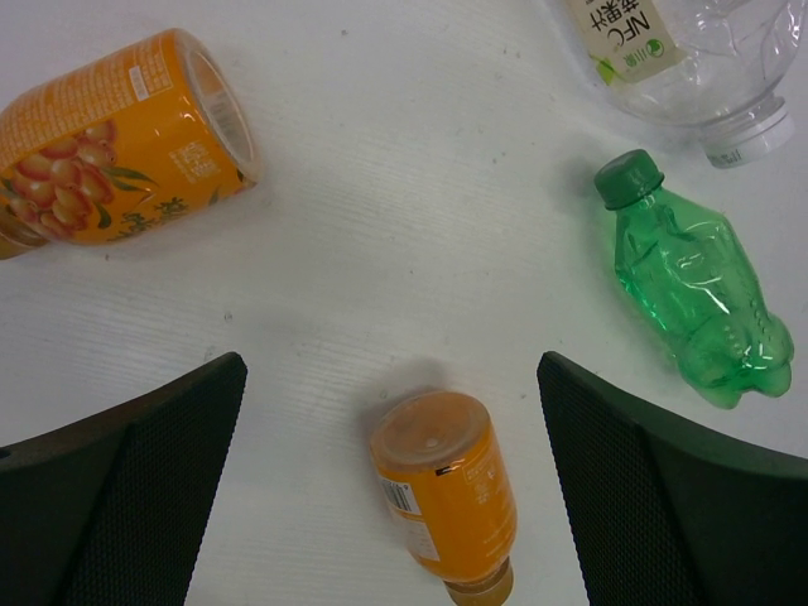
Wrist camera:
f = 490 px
If the larger orange bottle at (x=120, y=126) tows the green bottle at (x=688, y=294) behind it, which way is the pair heading in the image, right or left?
A) right
B) left

B)

If the picture loses rows of pixels from its bottom, does the green bottle at (x=688, y=294) outlast the larger orange bottle at (x=120, y=126)?
A) yes
B) no

B)

When the wrist drifts right in the image from above the larger orange bottle at (x=120, y=126), is it going away from or toward the small orange bottle at (x=445, y=499)?
A) away from
B) toward

B)

To shift a digital zoom from framing the small orange bottle at (x=445, y=499) to framing the green bottle at (x=688, y=294), which horizontal direction must the view pan in the image, left or right?
A) right
B) left

A)

Would a student be correct in claiming the camera is closer to the larger orange bottle at (x=120, y=126) than to the green bottle at (x=688, y=294)?
A) no
B) yes

B)

Pulled directly away from the camera, would the larger orange bottle at (x=120, y=126) lead the way ahead of the green bottle at (x=688, y=294)?
A) no
B) yes

A)

